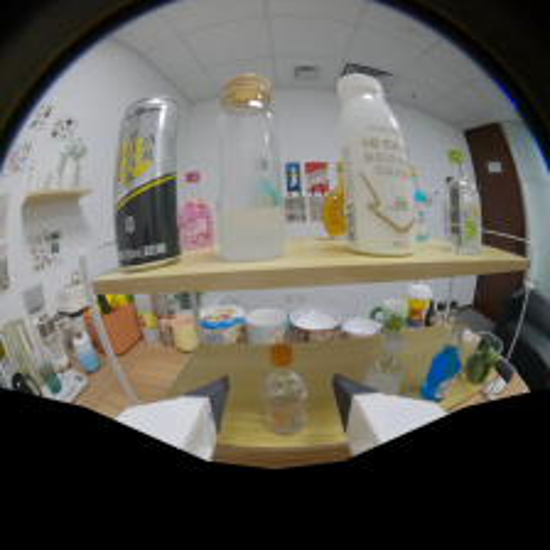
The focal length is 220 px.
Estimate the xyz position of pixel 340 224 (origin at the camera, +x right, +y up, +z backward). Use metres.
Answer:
(0.074, 0.059, -0.232)

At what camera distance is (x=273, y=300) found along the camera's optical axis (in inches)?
82.51

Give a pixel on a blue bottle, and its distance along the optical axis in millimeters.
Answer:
[443, 374], 153 millimeters

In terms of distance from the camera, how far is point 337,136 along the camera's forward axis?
1.66 metres

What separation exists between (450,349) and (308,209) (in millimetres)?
1834

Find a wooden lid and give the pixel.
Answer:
[246, 89]

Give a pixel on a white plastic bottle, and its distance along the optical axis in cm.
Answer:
[374,165], 11.0 cm

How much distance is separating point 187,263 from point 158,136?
0.336 ft

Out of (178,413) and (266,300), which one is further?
(266,300)

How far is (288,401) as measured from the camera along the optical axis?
0.15 meters

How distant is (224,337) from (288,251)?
44.7 centimetres

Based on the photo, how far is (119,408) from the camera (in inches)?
12.40

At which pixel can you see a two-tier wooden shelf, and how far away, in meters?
(320, 266), 0.110 meters

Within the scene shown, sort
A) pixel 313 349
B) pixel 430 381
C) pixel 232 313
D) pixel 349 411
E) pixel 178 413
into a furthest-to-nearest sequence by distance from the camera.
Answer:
pixel 232 313 > pixel 313 349 > pixel 430 381 > pixel 349 411 > pixel 178 413

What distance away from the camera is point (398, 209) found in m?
0.11

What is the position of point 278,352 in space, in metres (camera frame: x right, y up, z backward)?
(0.003, -0.058, -0.157)

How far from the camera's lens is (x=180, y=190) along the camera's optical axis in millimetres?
1709

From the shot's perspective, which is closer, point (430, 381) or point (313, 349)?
point (430, 381)

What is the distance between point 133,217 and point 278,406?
0.18 metres

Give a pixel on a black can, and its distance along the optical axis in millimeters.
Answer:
(148, 185), 120 millimeters

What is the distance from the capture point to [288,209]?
1863 millimetres

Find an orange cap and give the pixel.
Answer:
(281,354)

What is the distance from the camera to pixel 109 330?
1.602ft
